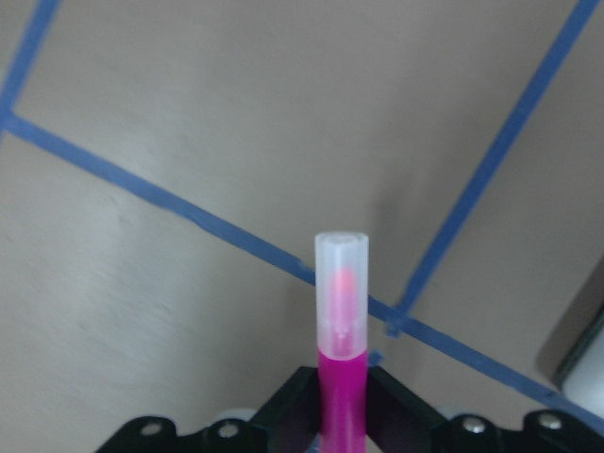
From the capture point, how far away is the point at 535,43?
22.5 centimetres

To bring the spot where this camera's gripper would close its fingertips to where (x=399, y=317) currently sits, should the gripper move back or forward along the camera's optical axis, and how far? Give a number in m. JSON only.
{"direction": "forward", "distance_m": 0.088}

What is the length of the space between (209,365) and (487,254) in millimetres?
168

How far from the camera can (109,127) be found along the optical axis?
22.8 cm

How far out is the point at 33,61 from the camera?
8.73 inches

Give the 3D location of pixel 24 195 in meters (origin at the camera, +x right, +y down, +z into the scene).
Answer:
(-0.149, -0.017, 0.233)

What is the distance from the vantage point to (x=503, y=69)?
22.6 centimetres

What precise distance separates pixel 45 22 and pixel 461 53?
211 mm

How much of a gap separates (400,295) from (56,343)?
196 millimetres

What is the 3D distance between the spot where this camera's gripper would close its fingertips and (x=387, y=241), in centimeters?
10.0

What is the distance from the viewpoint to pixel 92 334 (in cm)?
24.6

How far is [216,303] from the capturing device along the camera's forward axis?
0.802ft

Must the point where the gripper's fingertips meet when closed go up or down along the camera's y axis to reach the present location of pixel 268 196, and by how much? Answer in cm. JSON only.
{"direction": "up", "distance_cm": 7.4}

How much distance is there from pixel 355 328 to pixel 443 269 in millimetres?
119

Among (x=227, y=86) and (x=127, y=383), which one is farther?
(x=127, y=383)

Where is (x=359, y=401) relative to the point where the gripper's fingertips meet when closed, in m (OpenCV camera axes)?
(0.003, -0.008, -0.035)

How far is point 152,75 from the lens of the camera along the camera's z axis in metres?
0.224

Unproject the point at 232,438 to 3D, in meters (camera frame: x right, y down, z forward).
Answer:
(-0.017, 0.050, 0.104)

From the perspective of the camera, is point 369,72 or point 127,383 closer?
point 369,72

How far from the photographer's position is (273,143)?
0.231 m

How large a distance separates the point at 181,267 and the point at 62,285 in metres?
0.067

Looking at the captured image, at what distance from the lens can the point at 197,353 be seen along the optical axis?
249mm

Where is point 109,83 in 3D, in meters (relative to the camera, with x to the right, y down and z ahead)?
(-0.100, -0.074, 0.224)

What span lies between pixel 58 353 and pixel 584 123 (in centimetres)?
31.5
